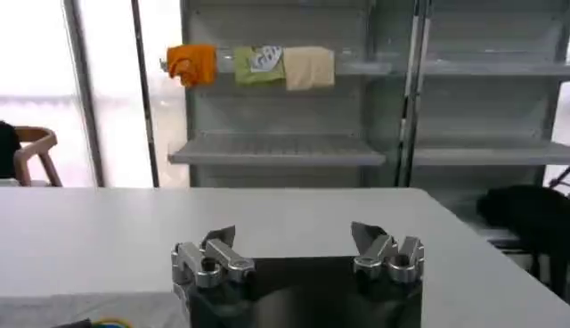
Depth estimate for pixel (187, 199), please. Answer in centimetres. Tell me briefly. The range from the camera to pixel (187, 199) is 62.7 centimetres.
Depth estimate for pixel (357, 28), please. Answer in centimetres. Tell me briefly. The range from the camera to pixel (357, 28) is 145.1 centimetres.
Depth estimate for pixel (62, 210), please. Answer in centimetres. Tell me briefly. The range from the camera to pixel (62, 210) is 56.4 centimetres.
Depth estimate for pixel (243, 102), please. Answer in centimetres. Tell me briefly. The range from the camera to pixel (243, 102) is 152.6 centimetres.
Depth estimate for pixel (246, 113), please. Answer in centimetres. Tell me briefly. The range from the camera to pixel (246, 113) is 154.4 centimetres.
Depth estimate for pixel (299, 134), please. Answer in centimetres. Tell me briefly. The range from the camera to pixel (299, 134) is 157.4 centimetres.
